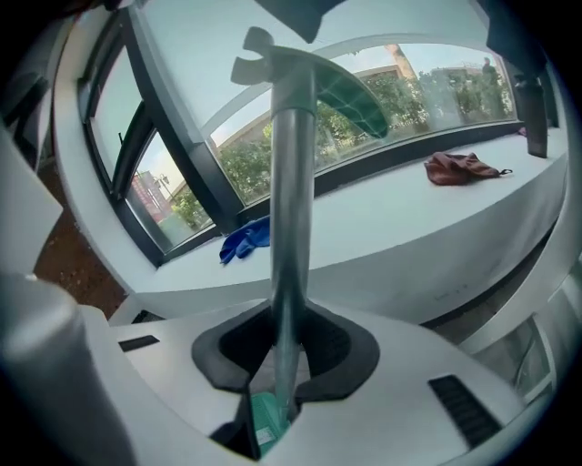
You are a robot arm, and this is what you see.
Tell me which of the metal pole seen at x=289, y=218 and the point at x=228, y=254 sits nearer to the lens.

The nearer one is the metal pole seen at x=289, y=218.

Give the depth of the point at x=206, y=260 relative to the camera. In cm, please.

The camera is 38.7cm from the point at x=206, y=260.

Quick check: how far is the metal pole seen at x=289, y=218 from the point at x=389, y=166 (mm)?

Approximately 443mm.

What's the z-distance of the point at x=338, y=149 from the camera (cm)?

40.0cm or so.

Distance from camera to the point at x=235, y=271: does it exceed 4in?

Yes

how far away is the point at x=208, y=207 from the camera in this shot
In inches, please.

Maybe 17.2in.

